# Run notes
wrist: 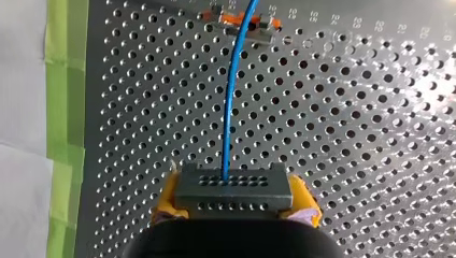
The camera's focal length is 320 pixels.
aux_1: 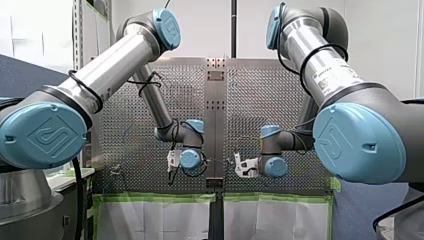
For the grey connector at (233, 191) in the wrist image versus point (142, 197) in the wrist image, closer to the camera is the grey connector at (233, 191) in the wrist image.
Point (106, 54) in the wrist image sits 14.0 inches from the camera.
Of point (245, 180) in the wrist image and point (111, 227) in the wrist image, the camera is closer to point (245, 180) in the wrist image.
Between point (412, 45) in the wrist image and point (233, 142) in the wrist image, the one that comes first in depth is point (412, 45) in the wrist image.
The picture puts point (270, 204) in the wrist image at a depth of 4.5 inches.
